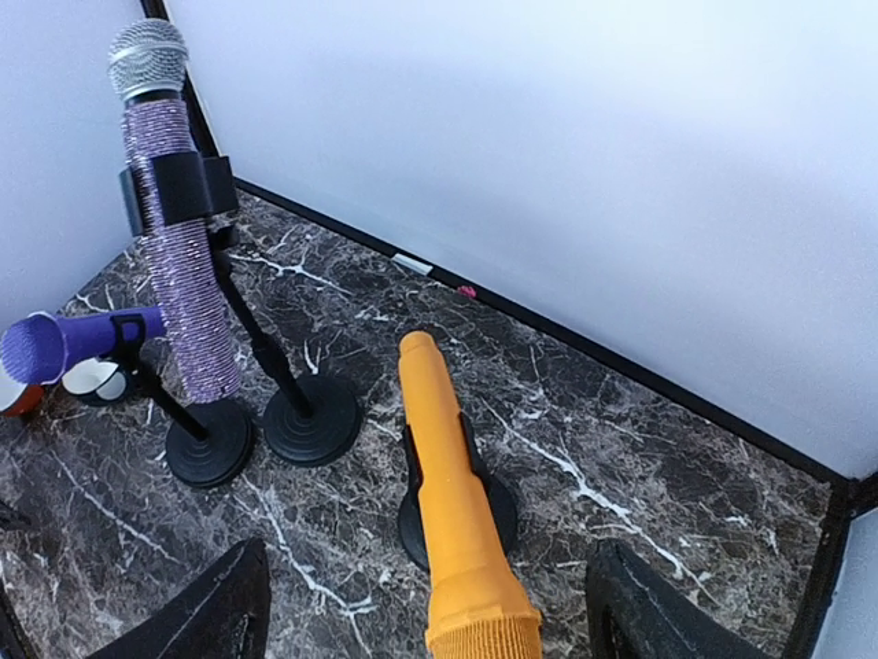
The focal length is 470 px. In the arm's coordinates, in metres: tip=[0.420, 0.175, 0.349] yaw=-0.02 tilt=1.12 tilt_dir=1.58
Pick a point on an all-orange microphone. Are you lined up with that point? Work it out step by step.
All-orange microphone: at (483, 617)
Going straight down, the gripper lands at: (442, 605)
Offset right in the picture ~ 0.015 m
Offset up in the picture ~ -0.006 m
Picture right, in the arm's axes = (cos(yaw), sin(yaw)) = (cos(-0.02), sin(-0.02)) = (1.000, -0.020)
Picture up, in the arm's axes = (-sin(yaw), cos(yaw)) = (0.020, 1.000)
Move = offset right * picture right + offset up * picture up = 0.015 * (1.000, -0.020) + (-0.006) * (0.020, 1.000) = (0.015, -0.006) m
Target = tip + move = (0.420, 0.175) + (0.015, -0.006) = (0.435, 0.169) m
Distance to move = sqrt(0.015**2 + (-0.006)**2) = 0.016 m
Lined up (within 0.02 m)? 0.016 < 0.02, so yes
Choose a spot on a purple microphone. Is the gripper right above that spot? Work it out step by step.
Purple microphone: at (44, 346)
Going straight down, the gripper lands at: (442, 605)
Offset right in the picture ~ -0.247 m
Offset up in the picture ~ 0.118 m
Picture right, in the arm's axes = (cos(yaw), sin(yaw)) = (cos(-0.02), sin(-0.02)) = (1.000, -0.020)
Picture up, in the arm's axes = (-sin(yaw), cos(yaw)) = (0.020, 1.000)
Move = offset right * picture right + offset up * picture up = -0.247 * (1.000, -0.020) + 0.118 * (0.020, 1.000) = (-0.245, 0.123) m
Target = tip + move = (0.420, 0.175) + (-0.245, 0.123) = (0.175, 0.298) m
Distance to move = sqrt((-0.245)**2 + 0.123**2) = 0.274 m
Lined up (within 0.02 m)? 0.274 >= 0.02, so no
